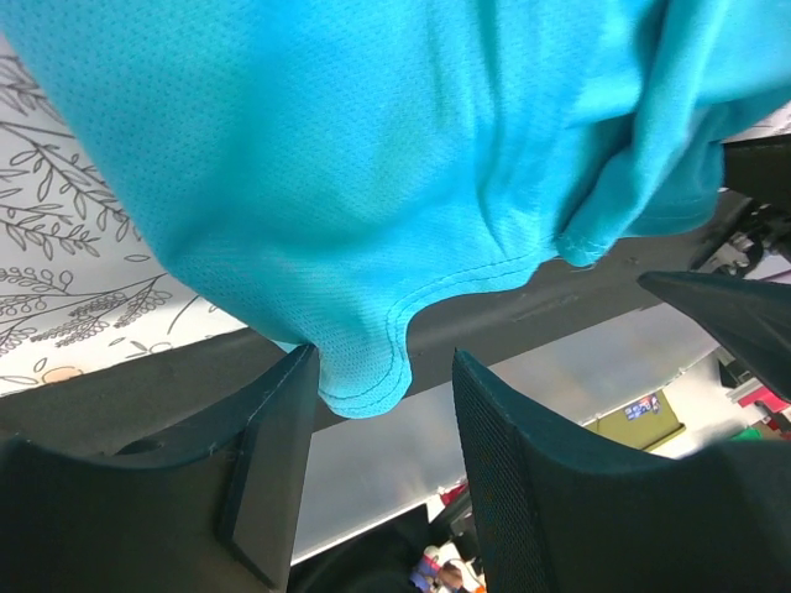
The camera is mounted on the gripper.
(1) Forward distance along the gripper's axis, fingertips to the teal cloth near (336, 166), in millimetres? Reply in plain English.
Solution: The approach-axis offset between the TCP and the teal cloth near (336, 166) is 21 millimetres.
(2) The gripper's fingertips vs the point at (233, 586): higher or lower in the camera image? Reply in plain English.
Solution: The gripper's fingertips are higher in the camera image.
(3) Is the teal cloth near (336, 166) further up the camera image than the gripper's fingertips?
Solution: Yes.
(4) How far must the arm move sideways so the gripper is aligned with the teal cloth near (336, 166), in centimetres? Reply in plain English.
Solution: The left/right gap between the gripper fingers and the teal cloth near (336, 166) measures 1.1 centimetres left.
